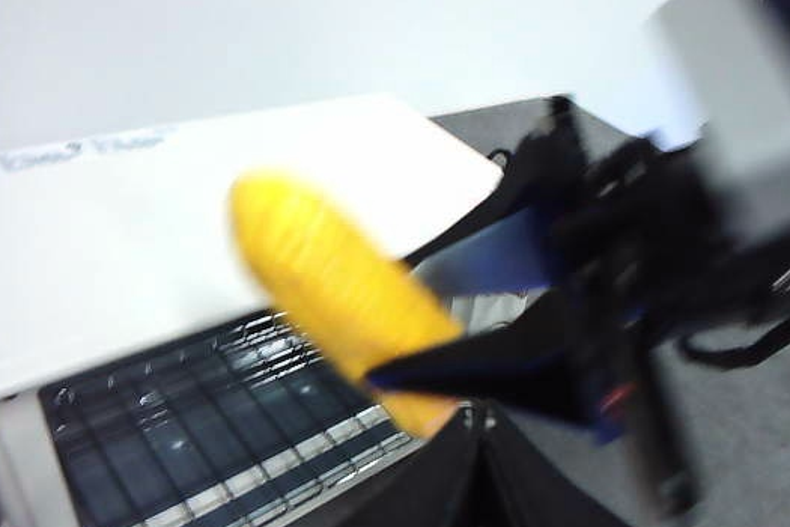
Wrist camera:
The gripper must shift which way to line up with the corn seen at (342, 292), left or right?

left

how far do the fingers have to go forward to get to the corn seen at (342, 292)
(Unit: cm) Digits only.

10.8

